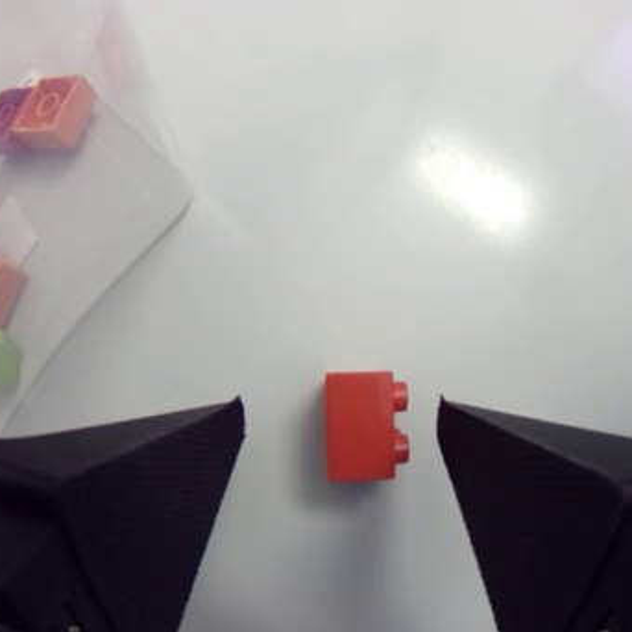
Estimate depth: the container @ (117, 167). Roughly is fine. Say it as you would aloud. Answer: sixteen centimetres
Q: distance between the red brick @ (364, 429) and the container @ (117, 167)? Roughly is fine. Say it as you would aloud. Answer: fifteen centimetres
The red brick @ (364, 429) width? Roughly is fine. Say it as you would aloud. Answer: two centimetres
